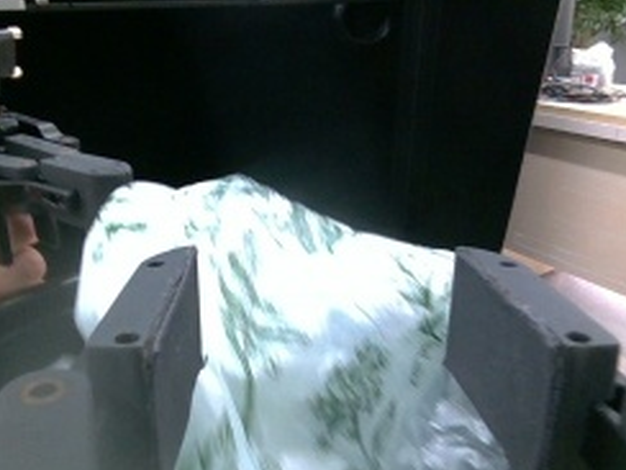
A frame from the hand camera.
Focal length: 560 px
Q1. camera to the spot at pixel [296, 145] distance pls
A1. About 166.9 cm.

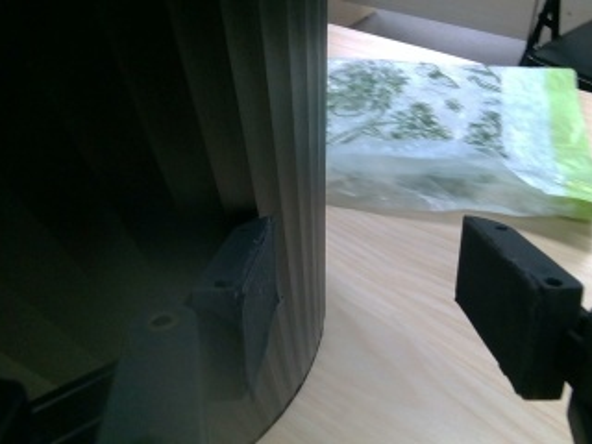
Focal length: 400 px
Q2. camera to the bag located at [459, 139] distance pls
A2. About 33.1 cm.

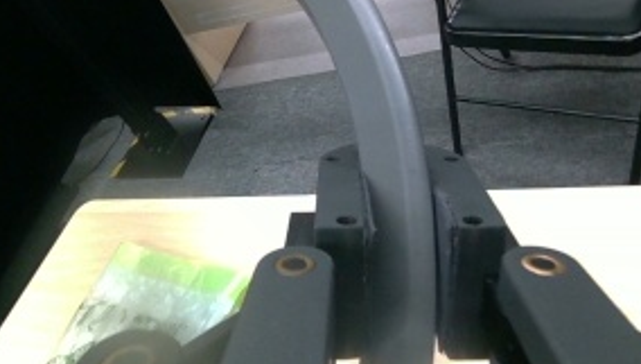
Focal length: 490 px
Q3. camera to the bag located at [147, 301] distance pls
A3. About 52.7 cm.

